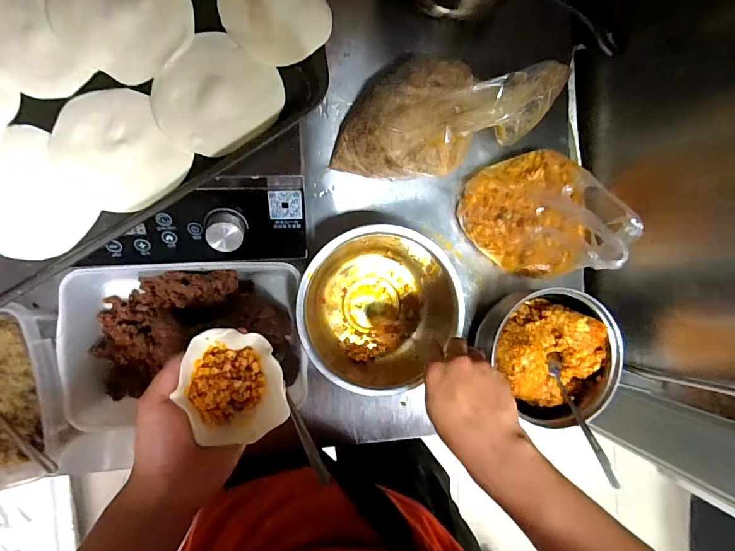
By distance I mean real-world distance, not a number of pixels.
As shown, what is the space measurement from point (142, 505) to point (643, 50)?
0.768m

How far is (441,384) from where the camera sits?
1.358ft

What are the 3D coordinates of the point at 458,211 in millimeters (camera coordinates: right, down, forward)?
(134, -94, 627)

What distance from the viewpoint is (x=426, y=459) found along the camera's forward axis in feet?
2.065

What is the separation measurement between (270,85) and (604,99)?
0.513 meters

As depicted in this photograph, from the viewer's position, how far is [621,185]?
0.627 metres

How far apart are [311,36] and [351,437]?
50.9 cm

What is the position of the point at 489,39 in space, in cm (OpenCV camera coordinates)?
(20.4, -39.3, 70.9)

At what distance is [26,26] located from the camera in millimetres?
372

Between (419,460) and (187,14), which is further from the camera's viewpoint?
(419,460)

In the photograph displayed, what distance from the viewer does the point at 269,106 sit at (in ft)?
1.336

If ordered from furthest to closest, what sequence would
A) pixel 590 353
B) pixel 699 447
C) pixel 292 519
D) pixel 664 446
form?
pixel 664 446
pixel 699 447
pixel 590 353
pixel 292 519

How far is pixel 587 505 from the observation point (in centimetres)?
34.0

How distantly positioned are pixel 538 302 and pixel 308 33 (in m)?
0.477

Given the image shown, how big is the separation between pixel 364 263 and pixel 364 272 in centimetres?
1.4

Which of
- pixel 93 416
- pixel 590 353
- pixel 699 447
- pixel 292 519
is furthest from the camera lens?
pixel 699 447

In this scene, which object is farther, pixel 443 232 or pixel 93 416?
pixel 443 232

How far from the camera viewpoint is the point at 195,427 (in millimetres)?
358

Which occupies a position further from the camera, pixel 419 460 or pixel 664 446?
pixel 664 446

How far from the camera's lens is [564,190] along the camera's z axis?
58.3 cm

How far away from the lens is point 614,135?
632 millimetres

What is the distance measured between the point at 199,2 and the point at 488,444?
482 millimetres

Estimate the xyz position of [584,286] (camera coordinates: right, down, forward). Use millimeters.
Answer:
(338, 17, 661)
